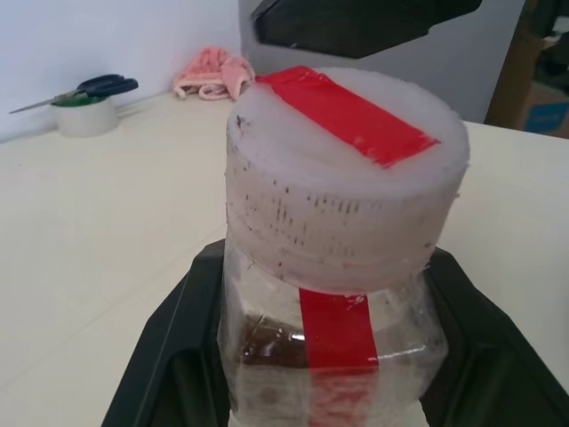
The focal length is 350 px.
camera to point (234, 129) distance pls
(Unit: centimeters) 6.1 cm
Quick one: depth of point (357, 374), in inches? 2.3 in
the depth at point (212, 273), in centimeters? 7.2 cm
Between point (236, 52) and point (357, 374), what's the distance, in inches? 32.6 in
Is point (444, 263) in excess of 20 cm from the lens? no
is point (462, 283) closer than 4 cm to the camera no
